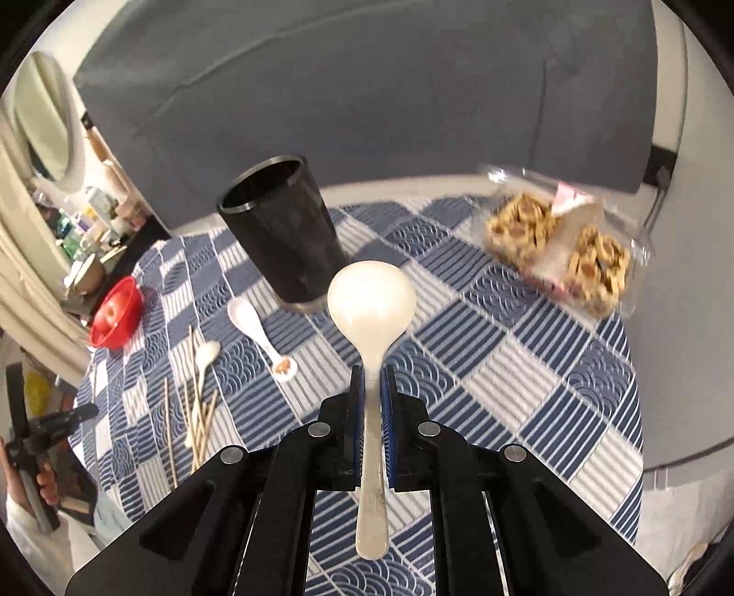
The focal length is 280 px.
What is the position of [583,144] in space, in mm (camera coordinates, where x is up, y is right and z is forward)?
(260, 352, 299)

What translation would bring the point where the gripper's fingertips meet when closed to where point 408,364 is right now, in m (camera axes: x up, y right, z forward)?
(-0.023, 0.042, 0.149)

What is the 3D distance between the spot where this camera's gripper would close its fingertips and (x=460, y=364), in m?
0.165

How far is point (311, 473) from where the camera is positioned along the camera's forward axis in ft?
0.216

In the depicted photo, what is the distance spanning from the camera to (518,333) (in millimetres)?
264

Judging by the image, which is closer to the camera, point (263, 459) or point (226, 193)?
point (263, 459)

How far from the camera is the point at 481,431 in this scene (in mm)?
221

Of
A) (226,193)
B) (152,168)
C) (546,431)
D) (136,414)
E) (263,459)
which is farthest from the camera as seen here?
(152,168)

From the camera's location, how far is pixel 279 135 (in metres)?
0.415

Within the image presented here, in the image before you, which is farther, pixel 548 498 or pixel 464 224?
pixel 464 224

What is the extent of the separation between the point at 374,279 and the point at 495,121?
0.380 m

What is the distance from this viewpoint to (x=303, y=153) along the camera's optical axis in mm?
445

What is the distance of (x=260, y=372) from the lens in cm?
31.5

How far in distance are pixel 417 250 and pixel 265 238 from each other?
19.6cm

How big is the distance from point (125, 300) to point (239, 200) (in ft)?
1.232

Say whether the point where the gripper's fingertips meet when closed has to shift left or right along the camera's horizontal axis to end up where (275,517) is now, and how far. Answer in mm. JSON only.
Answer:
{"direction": "left", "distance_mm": 21}

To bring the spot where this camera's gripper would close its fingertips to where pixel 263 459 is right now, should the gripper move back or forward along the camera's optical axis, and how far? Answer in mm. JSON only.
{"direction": "back", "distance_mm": 58}

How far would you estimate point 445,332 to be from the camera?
0.289 meters

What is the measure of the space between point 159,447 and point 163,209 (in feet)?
2.083

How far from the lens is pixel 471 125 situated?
34.6cm

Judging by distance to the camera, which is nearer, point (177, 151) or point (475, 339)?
point (475, 339)

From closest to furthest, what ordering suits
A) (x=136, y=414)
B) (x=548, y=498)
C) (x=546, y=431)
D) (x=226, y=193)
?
(x=548, y=498) < (x=546, y=431) < (x=226, y=193) < (x=136, y=414)

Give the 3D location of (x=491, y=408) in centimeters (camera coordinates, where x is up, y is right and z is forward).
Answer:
(-9.6, 11.6, 23.1)

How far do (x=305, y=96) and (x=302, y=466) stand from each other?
0.473 metres

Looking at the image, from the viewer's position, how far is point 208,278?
17.93 inches

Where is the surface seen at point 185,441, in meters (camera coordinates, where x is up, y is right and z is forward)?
(-0.174, -0.230, 0.274)

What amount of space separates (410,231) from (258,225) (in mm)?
221
